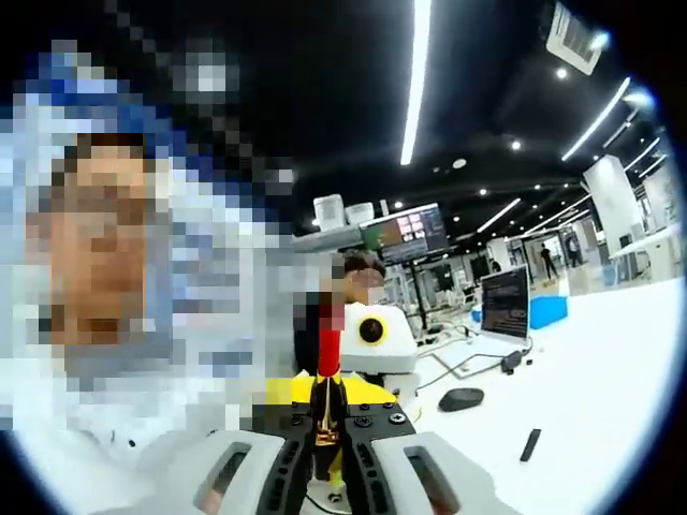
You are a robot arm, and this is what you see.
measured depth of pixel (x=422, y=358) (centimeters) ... 80.9
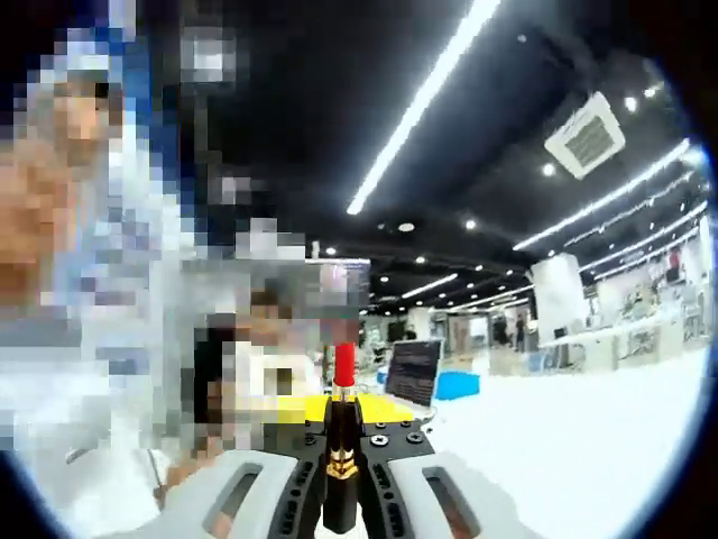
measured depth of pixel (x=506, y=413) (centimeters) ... 51.7
